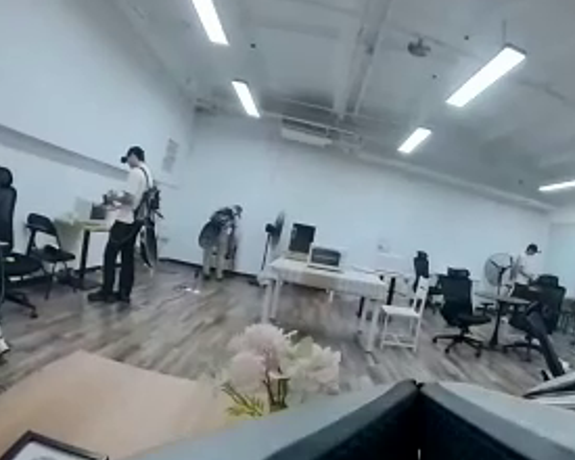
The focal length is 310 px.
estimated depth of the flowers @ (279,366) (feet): 1
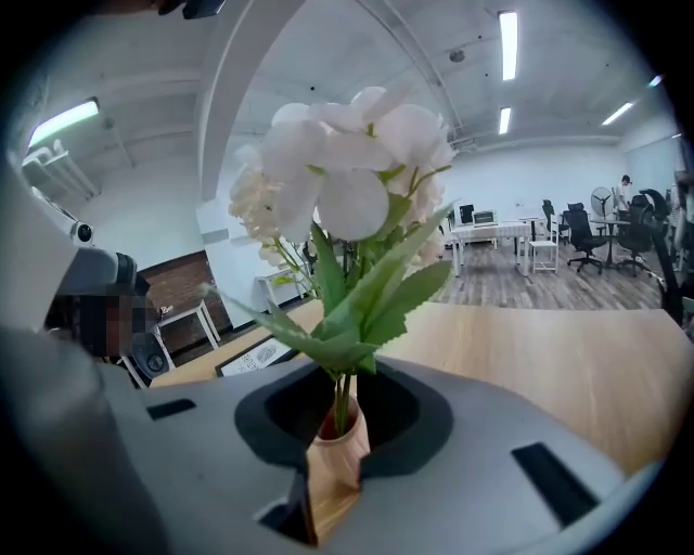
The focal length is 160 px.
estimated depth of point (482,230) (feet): 6
